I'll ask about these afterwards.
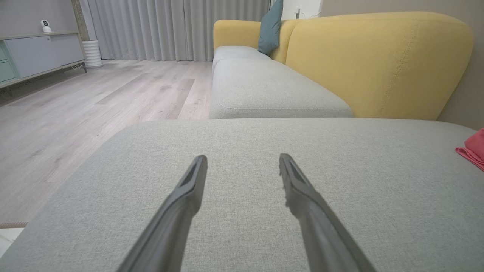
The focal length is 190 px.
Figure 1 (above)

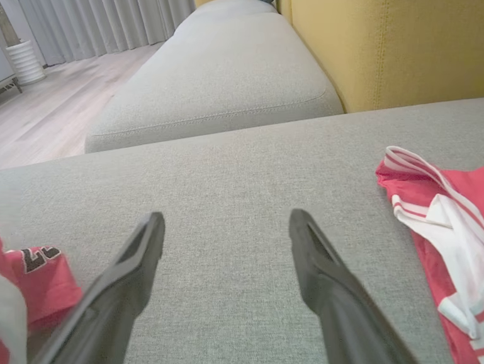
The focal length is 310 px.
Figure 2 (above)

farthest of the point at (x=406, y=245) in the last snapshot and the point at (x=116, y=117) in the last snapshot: The point at (x=116, y=117) in the last snapshot
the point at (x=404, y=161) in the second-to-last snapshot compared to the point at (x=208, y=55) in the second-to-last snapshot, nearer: The point at (x=404, y=161) in the second-to-last snapshot
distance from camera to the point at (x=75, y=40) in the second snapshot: 140.7 inches
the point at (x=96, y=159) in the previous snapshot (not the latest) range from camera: 13.4 inches
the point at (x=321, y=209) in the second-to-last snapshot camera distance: 2.7 inches
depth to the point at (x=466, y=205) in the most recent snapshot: 7.5 inches
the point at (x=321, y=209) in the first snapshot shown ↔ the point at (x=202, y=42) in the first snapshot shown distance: 153.7 inches
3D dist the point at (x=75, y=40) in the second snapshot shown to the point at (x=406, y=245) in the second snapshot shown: 169.2 inches
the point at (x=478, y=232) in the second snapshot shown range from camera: 7.2 inches
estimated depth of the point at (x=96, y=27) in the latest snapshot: 137.8 inches
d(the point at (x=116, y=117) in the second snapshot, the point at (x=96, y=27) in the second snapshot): 140.2 inches
